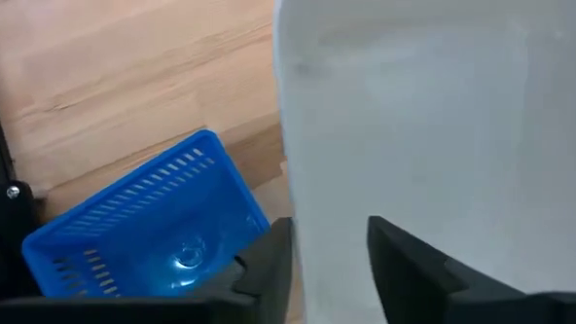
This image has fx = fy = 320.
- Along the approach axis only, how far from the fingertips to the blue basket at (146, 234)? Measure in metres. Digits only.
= 0.143
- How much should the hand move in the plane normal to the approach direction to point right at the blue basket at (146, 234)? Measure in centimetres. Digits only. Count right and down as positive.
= [-14.9, 8.4]
